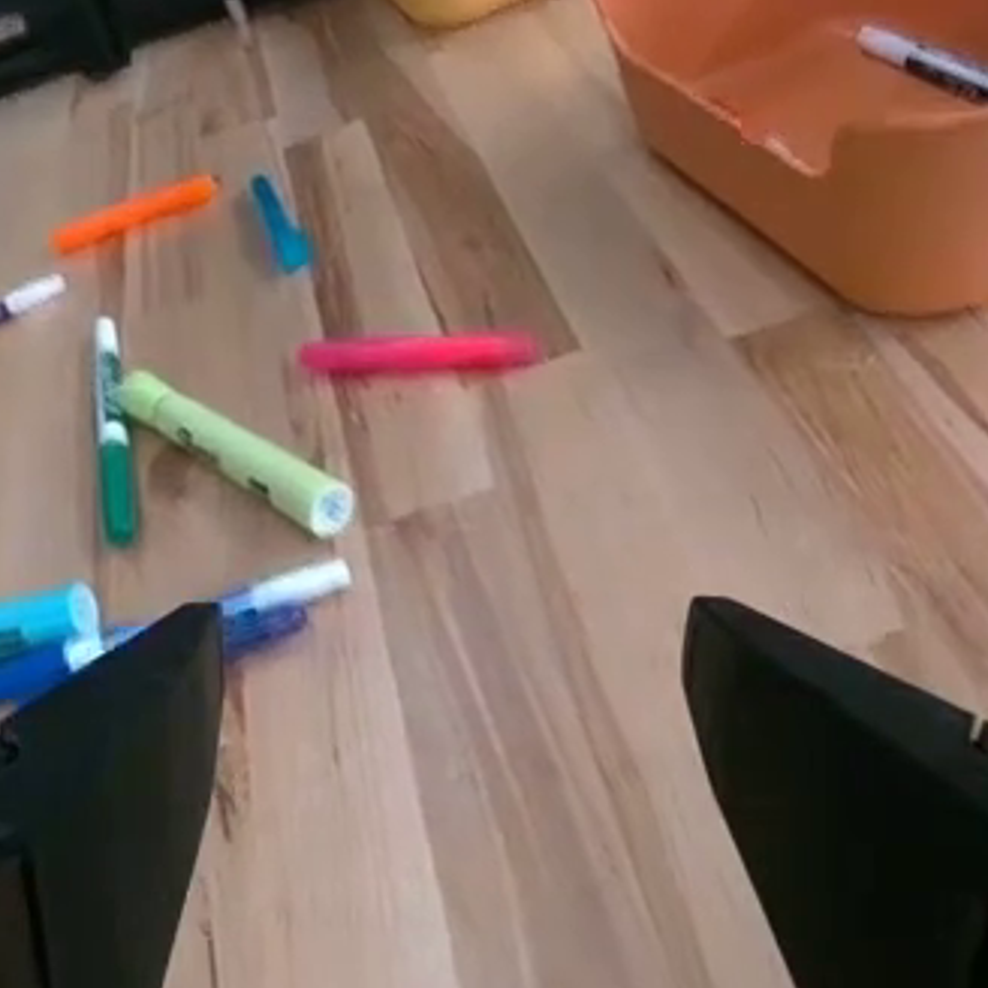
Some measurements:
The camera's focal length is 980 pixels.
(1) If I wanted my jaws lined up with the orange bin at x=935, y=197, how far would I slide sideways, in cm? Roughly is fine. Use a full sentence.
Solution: The left/right displacement of the orange bin at x=935, y=197 relative to the tool tip is 14 cm right.
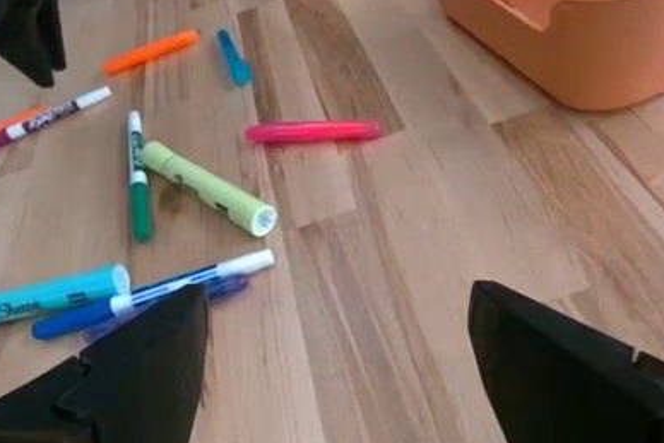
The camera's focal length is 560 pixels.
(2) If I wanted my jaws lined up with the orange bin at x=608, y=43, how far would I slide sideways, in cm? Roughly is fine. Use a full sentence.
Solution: The left/right displacement of the orange bin at x=608, y=43 relative to the tool tip is 14 cm right.
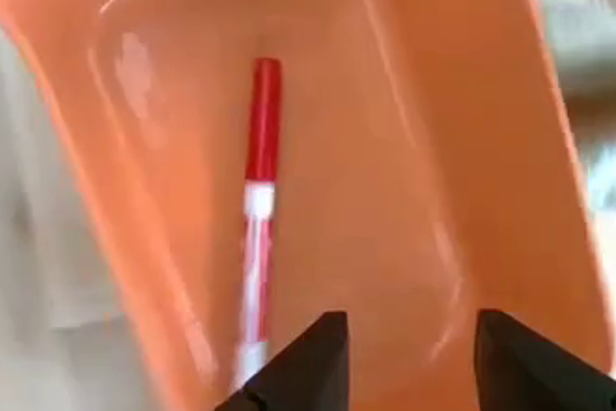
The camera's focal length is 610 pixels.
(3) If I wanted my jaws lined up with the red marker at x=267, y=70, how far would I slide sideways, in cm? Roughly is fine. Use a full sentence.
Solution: The left/right displacement of the red marker at x=267, y=70 relative to the tool tip is 5 cm left.
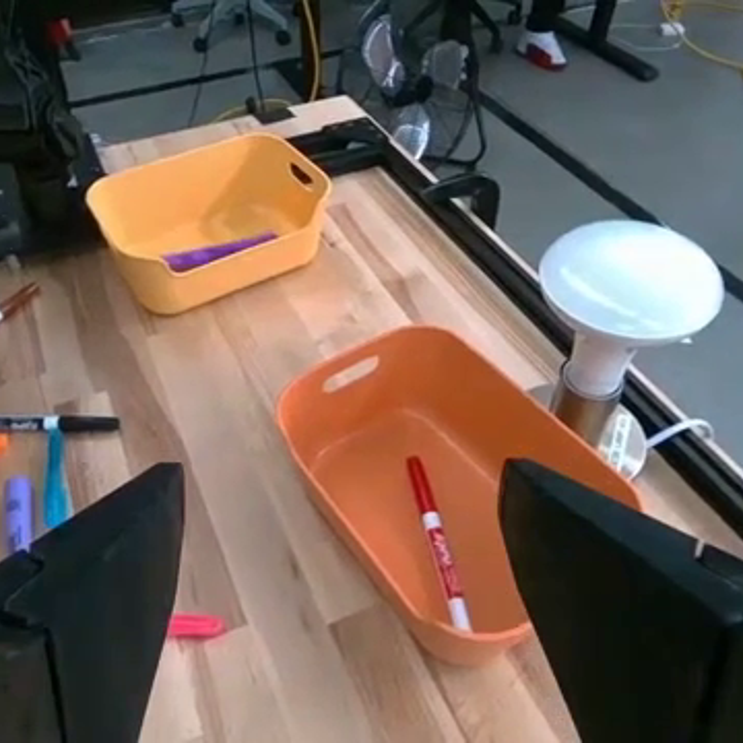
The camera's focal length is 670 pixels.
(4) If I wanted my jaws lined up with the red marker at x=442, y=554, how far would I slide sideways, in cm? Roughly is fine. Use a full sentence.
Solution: The left/right displacement of the red marker at x=442, y=554 relative to the tool tip is 9 cm right.
